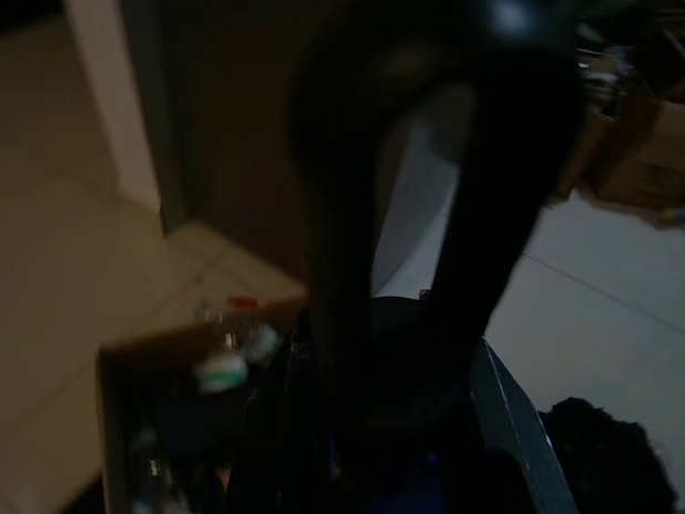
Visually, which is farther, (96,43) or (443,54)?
(96,43)

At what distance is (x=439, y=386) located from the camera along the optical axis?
0.221 feet

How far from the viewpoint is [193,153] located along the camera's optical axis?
37.23 inches

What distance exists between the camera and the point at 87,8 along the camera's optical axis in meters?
0.84

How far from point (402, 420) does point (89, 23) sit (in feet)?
3.47

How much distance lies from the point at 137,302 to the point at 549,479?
0.92 meters

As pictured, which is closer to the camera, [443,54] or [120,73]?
[443,54]

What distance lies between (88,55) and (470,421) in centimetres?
108.9

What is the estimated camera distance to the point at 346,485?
7.9 cm

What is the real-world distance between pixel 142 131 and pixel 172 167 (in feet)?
0.31

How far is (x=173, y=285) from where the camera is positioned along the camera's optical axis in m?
0.91

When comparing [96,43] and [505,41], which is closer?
[505,41]

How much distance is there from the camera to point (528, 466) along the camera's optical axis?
0.06 metres

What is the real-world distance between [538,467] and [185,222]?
1.06 m

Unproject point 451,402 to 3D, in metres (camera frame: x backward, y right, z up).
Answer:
(-0.067, 0.017, -0.022)

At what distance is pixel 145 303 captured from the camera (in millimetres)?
872

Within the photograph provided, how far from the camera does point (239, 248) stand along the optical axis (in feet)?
3.27

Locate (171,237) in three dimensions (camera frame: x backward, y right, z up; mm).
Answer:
(-987, -382, 43)

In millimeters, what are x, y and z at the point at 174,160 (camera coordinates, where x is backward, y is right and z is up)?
(-979, -373, 215)

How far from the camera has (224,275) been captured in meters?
0.94
